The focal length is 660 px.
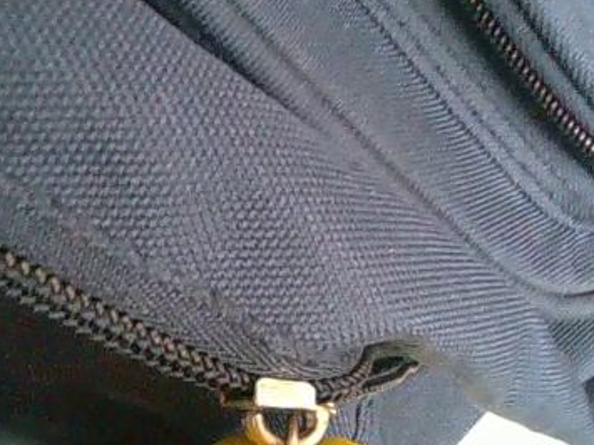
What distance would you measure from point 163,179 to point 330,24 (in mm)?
37

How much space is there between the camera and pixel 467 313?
9.5cm

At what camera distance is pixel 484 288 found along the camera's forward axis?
0.099 meters

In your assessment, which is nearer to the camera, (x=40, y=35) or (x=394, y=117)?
(x=40, y=35)

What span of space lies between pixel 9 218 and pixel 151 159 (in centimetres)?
1.7

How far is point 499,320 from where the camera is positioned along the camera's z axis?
0.100 metres

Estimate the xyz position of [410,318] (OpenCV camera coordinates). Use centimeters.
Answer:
(1.5, 1.3, 8.8)

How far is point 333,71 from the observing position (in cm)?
9.5

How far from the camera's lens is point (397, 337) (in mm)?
88

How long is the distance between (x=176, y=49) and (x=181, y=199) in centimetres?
1.8

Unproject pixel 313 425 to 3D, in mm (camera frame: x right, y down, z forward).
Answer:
(2, 27, 87)

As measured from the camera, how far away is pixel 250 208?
80 millimetres

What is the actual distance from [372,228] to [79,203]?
39mm

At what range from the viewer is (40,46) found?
0.231 ft

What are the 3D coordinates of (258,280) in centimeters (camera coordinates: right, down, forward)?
(-0.5, 0.7, 7.9)

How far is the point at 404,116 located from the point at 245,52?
0.029 meters

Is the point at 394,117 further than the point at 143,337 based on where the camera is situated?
Yes

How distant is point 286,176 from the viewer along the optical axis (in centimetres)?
8.3

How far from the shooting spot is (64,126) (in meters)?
0.070

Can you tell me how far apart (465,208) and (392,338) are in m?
0.031
